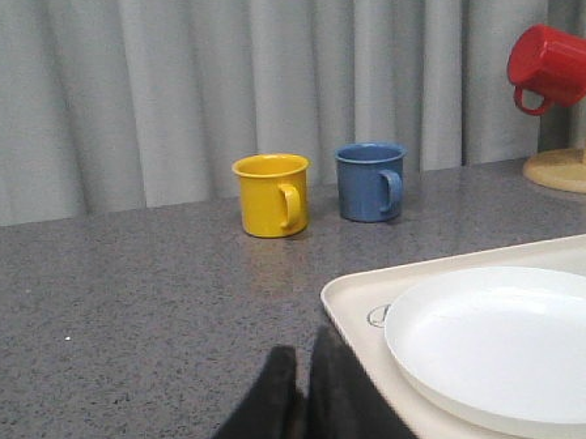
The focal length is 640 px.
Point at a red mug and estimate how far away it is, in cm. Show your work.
Position in the image: (553, 64)
Endpoints: (539, 114), (563, 33)
Size in the image = √((563 − 539)² + (114 − 33)²) = 84 px
Actual size ≈ 8.8 cm
Depth = focal length × actual size ÷ size in the image = 640 × 8.8 ÷ 84 = 67.0 cm
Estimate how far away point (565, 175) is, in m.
0.736
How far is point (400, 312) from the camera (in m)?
0.452
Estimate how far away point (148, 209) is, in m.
0.745
